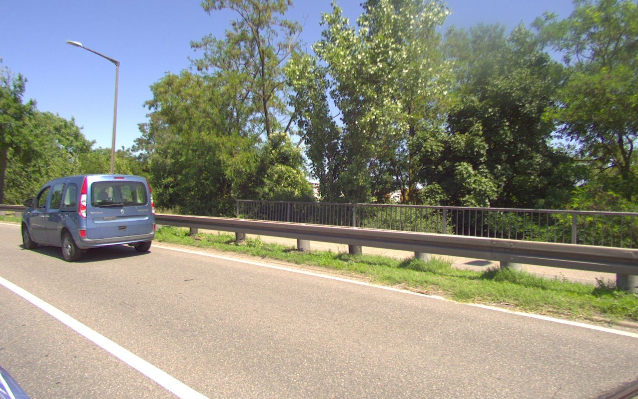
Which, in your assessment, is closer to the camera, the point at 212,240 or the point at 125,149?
the point at 212,240

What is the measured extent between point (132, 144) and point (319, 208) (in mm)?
26510

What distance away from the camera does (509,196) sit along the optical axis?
12.4 meters

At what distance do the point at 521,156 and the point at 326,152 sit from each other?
620cm

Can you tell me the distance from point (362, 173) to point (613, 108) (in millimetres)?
6291

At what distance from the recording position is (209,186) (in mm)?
16887

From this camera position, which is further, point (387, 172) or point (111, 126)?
point (111, 126)

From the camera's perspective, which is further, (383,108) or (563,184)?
(563,184)

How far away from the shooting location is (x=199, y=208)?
16.9 metres

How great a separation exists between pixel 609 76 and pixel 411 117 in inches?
169

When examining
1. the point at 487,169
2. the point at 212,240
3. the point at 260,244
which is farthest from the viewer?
the point at 487,169

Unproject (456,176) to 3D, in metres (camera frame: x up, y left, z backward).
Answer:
(0.80, -4.84, -13.60)

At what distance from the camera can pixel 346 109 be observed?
10.0 meters

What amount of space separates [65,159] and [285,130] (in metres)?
22.1

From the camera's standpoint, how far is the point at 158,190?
26.1 feet

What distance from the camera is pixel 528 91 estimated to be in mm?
11689

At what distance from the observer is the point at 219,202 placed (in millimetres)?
16542

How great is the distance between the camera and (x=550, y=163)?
38.2 feet

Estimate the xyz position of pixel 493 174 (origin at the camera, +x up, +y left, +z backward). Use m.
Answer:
(0.74, -5.31, -11.78)

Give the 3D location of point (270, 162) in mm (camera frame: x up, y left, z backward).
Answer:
(1432, 1940, -15144)

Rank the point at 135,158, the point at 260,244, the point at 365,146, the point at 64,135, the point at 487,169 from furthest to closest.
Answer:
the point at 64,135, the point at 135,158, the point at 487,169, the point at 365,146, the point at 260,244

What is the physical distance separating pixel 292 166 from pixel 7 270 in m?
9.88

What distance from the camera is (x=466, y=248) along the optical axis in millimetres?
5738
